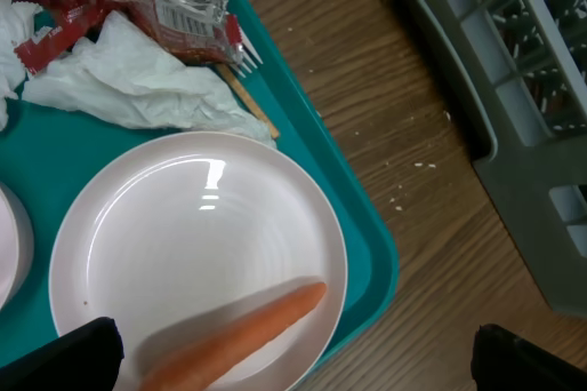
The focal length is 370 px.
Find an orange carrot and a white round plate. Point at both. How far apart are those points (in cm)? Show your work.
Orange carrot: pixel (235, 342), depth ≈ 24.0 cm
White round plate: pixel (194, 229), depth ≈ 25.6 cm
Offset across the image ≈ 7.9 cm
Depth offset = 25.6 − 24.0 = 1.6 cm
Straight-line distance = √(offset across the image² + depth offset²) = √(7.9² + 1.6²) = 8.1 cm
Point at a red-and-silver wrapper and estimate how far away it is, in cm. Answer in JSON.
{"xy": [178, 17], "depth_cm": 20.2}
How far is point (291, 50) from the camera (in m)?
0.28
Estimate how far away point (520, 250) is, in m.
0.33
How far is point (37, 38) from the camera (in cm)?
21.9
